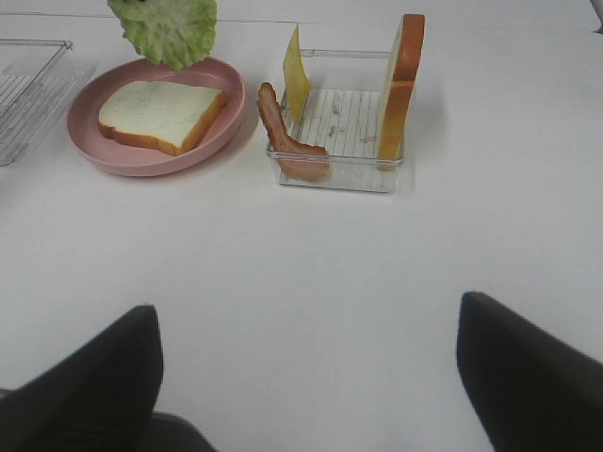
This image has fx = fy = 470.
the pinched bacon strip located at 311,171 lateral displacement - 1.7 centimeters to the right.
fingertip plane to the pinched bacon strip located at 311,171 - 34.7 centimeters.
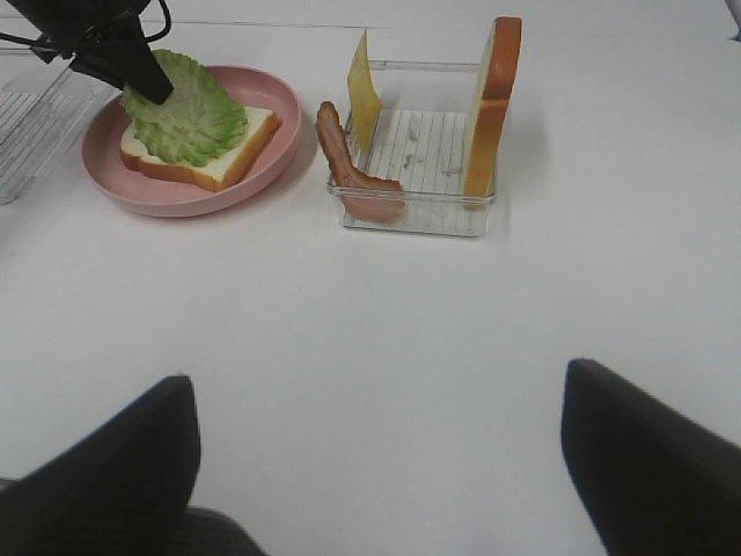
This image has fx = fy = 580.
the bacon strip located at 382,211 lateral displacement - 1.7 centimeters to the right.
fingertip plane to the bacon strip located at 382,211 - 34.7 centimeters.
